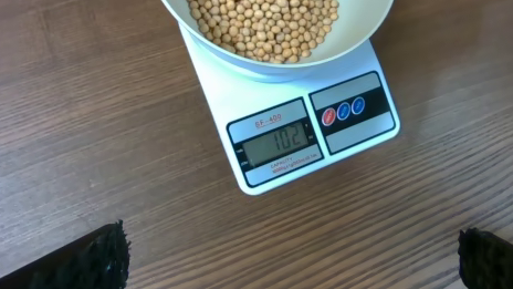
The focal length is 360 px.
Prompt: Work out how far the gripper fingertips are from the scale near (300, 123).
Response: The scale near (300, 123) lies roughly 0.207 meters from the fingertips.

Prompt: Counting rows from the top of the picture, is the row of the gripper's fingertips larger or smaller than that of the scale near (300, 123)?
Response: The row number is larger for the gripper's fingertips.

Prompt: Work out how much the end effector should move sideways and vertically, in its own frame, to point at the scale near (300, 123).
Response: The sideways and vertical offset from the gripper's axis to the scale near (300, 123) is 0.002 meters to the left and 0.063 meters down.

